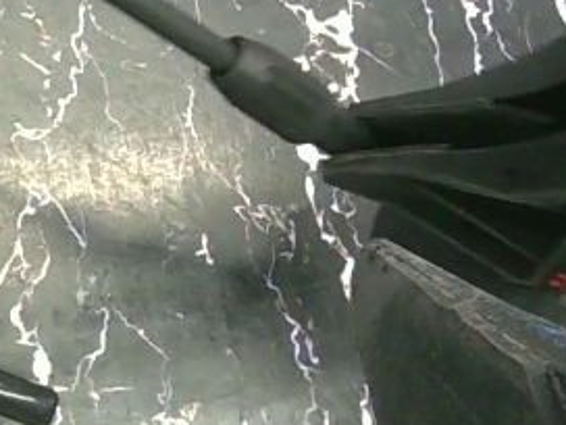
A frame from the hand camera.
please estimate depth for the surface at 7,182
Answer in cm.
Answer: 42.3
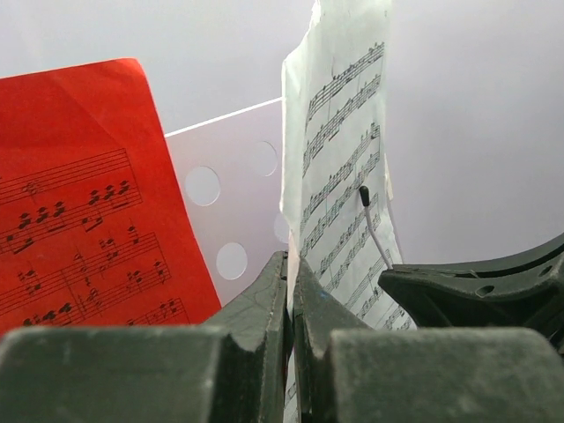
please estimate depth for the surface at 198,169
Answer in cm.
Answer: 19.0
